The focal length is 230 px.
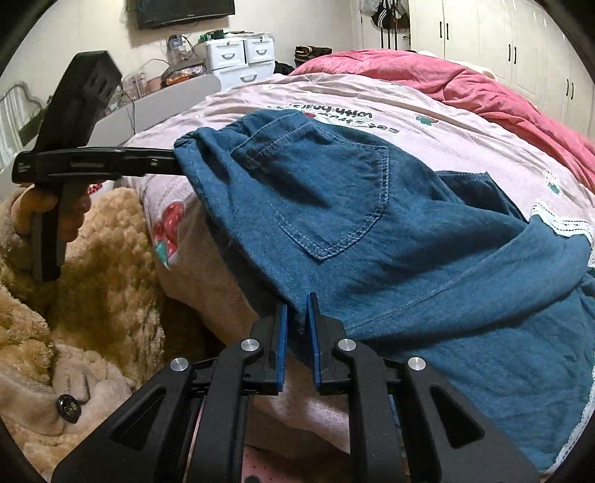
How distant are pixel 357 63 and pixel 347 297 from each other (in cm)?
96.2

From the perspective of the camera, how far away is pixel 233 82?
1175mm

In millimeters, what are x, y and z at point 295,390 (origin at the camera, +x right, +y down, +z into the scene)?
(0, 91, 121)

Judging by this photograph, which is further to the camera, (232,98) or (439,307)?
(232,98)

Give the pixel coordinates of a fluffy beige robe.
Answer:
(93, 297)

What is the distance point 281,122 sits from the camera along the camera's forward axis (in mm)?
176

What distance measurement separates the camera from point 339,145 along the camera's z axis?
0.572 ft

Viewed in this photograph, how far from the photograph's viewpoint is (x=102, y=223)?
0.754ft

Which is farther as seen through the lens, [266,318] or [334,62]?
[334,62]

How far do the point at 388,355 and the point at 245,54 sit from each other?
1.718 m

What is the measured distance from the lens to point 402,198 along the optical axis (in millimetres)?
136

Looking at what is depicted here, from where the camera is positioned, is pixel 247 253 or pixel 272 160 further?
pixel 272 160

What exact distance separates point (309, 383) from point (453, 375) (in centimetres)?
8.5

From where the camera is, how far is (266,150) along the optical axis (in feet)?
0.538

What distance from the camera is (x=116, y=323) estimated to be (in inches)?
8.00

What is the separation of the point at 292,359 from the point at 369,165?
14.2 cm

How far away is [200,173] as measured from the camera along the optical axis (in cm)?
13.6

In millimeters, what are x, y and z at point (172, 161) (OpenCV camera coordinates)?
(-91, -62, 143)
